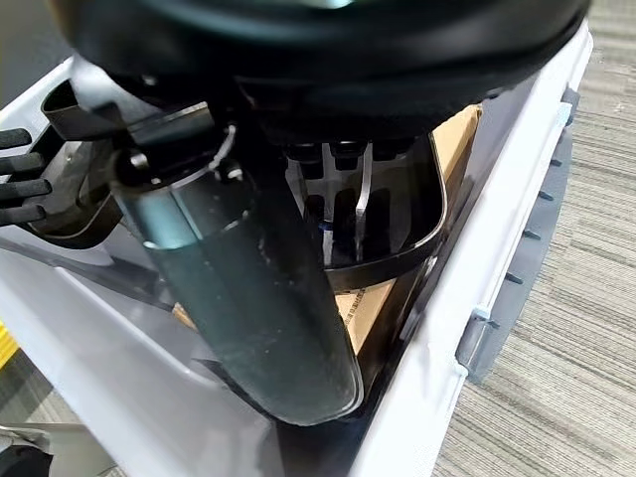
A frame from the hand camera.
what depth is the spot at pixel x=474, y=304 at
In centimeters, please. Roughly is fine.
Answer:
Somewhere near 13cm.
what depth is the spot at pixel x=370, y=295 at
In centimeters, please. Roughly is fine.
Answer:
Somewhere near 20cm.
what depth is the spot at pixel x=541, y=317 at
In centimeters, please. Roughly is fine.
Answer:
Somewhere near 58cm.
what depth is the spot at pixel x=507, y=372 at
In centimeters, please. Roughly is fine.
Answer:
Somewhere near 55cm.
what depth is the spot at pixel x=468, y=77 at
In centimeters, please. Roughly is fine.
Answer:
Somewhere near 5cm.
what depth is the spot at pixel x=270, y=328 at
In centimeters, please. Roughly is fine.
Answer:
Somewhere near 7cm.
